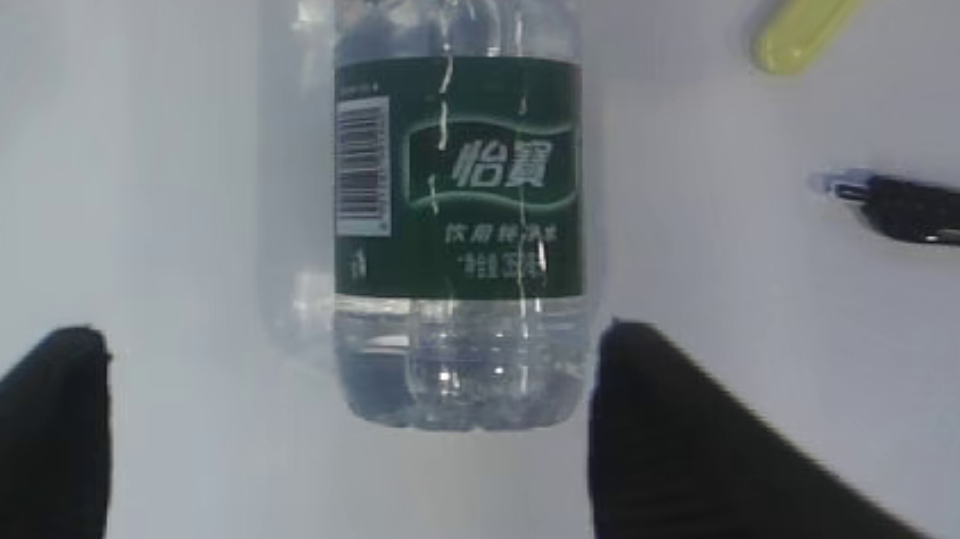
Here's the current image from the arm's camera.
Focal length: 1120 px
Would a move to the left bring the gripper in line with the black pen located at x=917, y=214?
no
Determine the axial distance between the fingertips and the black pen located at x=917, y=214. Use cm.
17.3 centimetres forward.
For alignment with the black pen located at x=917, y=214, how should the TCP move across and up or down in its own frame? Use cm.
15.4 centimetres right; 6.2 centimetres down.
